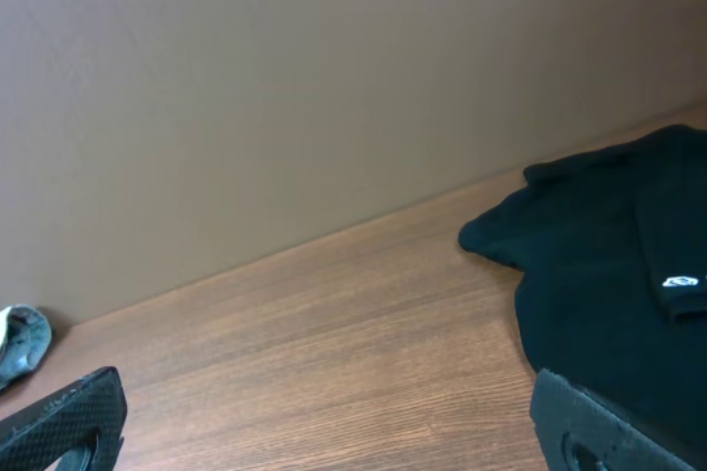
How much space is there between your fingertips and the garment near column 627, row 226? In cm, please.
39.8 cm
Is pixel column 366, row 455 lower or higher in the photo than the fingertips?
lower
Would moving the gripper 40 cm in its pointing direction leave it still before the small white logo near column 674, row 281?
no
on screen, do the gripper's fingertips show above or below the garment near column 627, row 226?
below
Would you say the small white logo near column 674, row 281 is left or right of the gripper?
right
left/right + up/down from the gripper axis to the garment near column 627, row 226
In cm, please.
right 26.5 cm, down 8.4 cm
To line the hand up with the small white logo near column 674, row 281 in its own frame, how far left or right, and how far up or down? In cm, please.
right 24.7 cm, down 8.9 cm
